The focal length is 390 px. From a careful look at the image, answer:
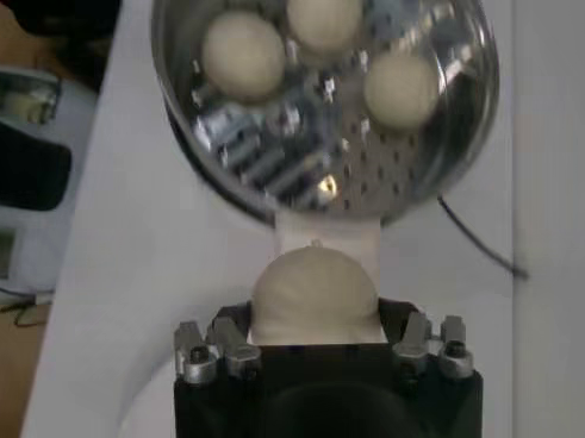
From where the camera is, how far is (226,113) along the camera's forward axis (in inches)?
14.81

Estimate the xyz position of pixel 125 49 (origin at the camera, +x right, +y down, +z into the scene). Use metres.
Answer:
(-0.221, -0.225, 0.531)

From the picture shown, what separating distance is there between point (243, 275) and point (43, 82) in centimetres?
90.5

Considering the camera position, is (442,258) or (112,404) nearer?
(112,404)

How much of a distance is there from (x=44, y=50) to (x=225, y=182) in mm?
1281

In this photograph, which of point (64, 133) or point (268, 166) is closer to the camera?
point (268, 166)

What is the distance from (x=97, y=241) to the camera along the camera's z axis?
477 millimetres

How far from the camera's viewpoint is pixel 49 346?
44.7 cm

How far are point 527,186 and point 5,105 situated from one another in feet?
4.135

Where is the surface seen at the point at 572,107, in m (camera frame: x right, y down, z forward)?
(0.388, -0.154, 0.528)

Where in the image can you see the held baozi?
(315, 292)

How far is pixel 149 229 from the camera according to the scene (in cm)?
49.0

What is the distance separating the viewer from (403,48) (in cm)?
40.9

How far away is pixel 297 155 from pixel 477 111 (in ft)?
0.549

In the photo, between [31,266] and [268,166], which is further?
[31,266]

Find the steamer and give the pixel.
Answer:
(281,132)

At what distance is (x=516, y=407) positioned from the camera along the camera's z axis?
0.515 meters

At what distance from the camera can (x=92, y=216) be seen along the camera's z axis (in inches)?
18.99

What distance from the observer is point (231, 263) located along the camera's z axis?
1.630 ft
